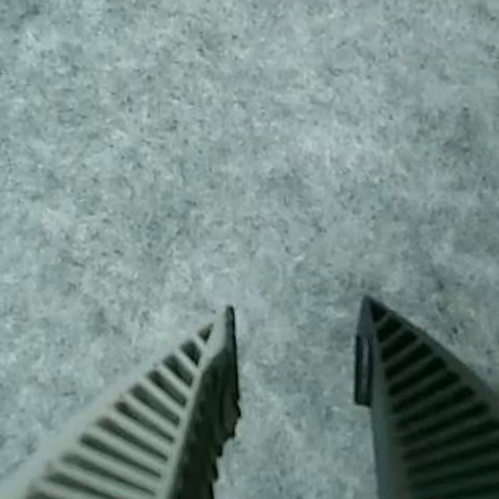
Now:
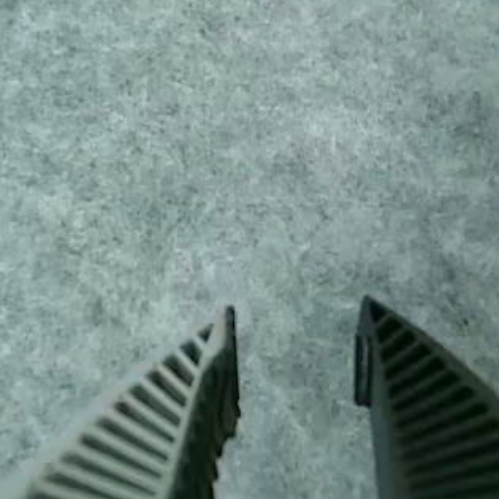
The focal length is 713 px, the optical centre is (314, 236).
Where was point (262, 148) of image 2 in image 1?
[258, 162]
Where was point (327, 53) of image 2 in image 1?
[321, 70]
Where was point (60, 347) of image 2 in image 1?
[64, 356]
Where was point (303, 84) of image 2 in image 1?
[298, 101]
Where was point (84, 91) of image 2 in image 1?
[87, 108]
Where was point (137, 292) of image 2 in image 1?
[137, 302]
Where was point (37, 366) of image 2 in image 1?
[41, 374]
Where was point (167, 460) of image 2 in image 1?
on the gripper
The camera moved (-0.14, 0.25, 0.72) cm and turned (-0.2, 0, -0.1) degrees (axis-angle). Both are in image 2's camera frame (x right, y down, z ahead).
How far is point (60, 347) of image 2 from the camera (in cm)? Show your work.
Same point in image 1: (64, 356)
Lens distortion: small
With the camera's turn undone = (64, 356) rotated by (0.2, 0, 0.1) degrees = (64, 353)
Shift in y = 353 - 347 = 6 px, too small to triangulate
Estimated depth ≈ 17.6 cm
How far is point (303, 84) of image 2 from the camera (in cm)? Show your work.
Same point in image 1: (298, 101)
Lens distortion: small
With the camera's turn undone = (298, 101) rotated by (0.2, 0, 0.1) degrees = (298, 98)
Shift in y = 98 - 84 = 14 px
Pixels from centre = 98 - 236 = -138 px
Depth = (focal length × move down - pixels from centre × move ahead) / shift = (713 × 0.25 - (-138) × 0.72) / 14 = (178.25 - (-99.36)) / 14 = 277.61 / 14 = 19.8 cm
